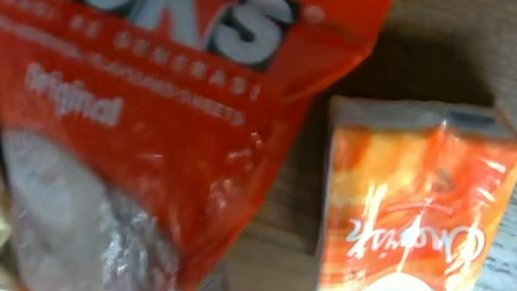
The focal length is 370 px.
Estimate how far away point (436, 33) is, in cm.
10.6
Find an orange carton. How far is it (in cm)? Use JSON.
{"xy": [415, 220], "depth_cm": 10.0}
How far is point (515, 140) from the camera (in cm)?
9.0
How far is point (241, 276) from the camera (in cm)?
16.3
